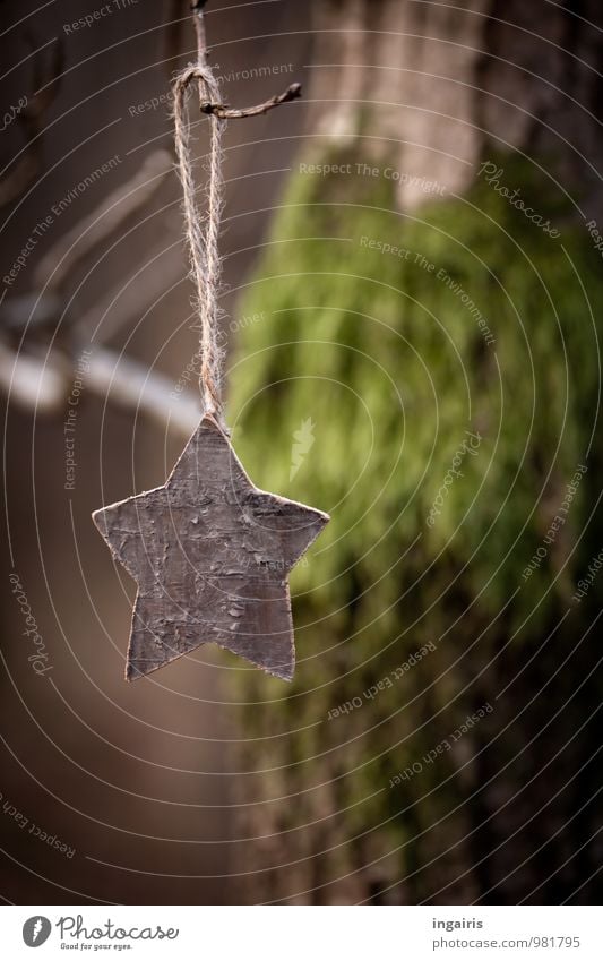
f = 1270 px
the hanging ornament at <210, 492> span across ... 6.8 cm
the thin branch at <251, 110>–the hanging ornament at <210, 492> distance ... 11.1 cm
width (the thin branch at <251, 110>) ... 0.3 cm
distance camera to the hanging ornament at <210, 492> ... 38.0 cm
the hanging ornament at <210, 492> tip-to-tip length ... 19.2 cm
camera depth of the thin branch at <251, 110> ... 35.8 cm
